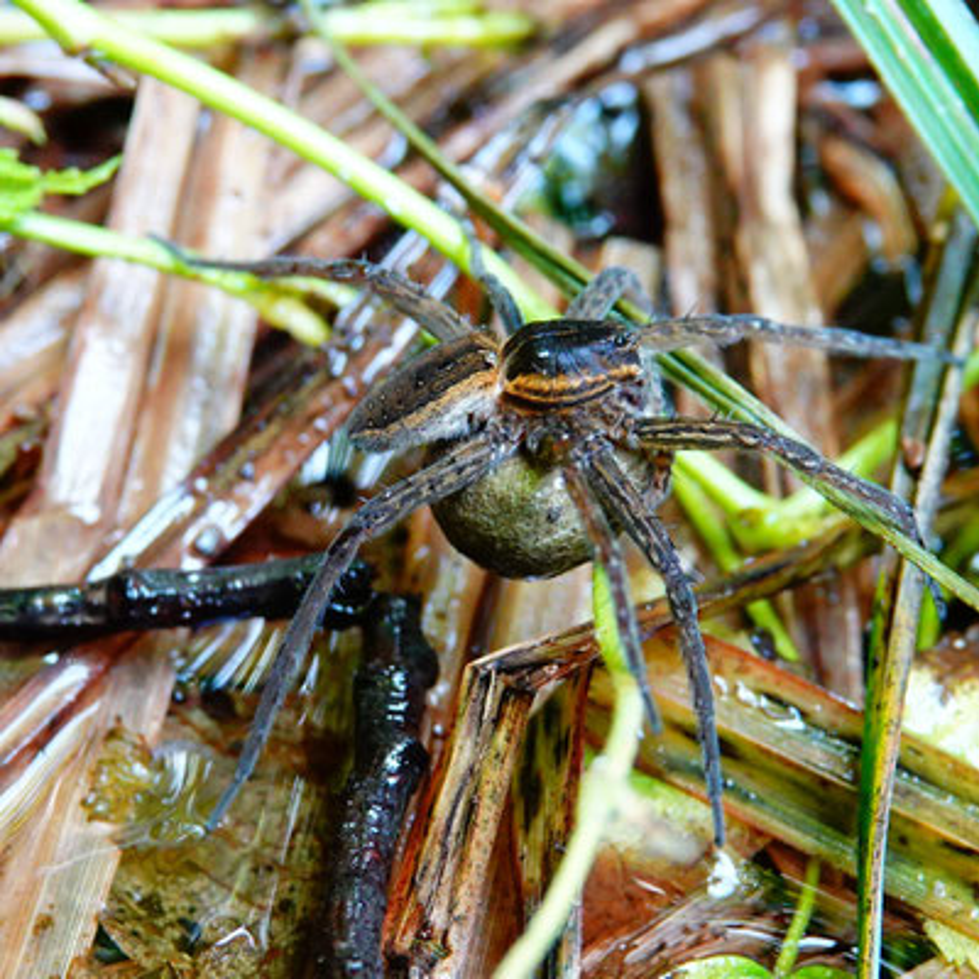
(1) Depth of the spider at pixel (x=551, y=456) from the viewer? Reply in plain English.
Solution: The estimated depth of the spider at pixel (x=551, y=456) from the camera is 10.2 cm.
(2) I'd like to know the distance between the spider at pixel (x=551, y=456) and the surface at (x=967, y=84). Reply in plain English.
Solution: The real-world distance between the spider at pixel (x=551, y=456) and the surface at (x=967, y=84) is approximately 3.7 cm.
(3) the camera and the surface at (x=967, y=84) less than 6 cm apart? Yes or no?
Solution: No
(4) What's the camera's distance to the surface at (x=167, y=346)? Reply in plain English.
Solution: The camera sees the surface at (x=167, y=346) at a depth of 12.4 cm.
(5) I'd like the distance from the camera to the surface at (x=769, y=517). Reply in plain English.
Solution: The surface at (x=769, y=517) has a depth from the camera of 11.7 cm.
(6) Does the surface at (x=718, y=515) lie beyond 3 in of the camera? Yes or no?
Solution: Yes
